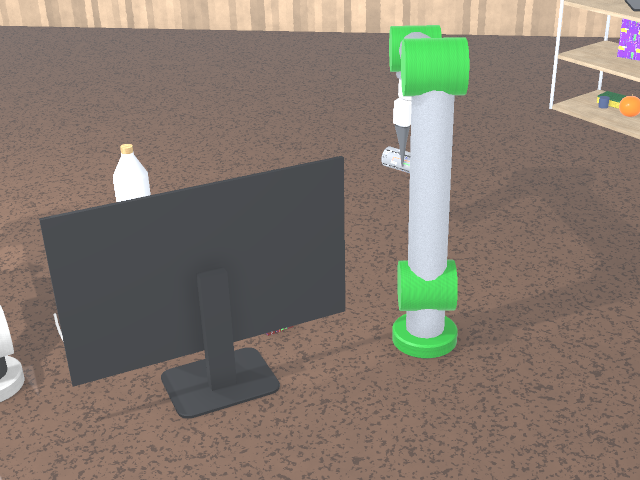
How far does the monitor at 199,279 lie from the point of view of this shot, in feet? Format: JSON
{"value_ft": 5.6}
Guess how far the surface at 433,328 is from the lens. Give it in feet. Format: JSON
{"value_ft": 6.3}
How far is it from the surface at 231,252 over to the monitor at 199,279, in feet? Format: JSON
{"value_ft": 0.3}
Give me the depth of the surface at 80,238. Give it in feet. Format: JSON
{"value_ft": 5.2}
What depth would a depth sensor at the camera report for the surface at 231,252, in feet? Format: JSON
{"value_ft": 5.7}
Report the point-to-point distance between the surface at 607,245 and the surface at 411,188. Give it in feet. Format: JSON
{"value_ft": 2.6}
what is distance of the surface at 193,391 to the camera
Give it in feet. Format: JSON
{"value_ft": 6.0}
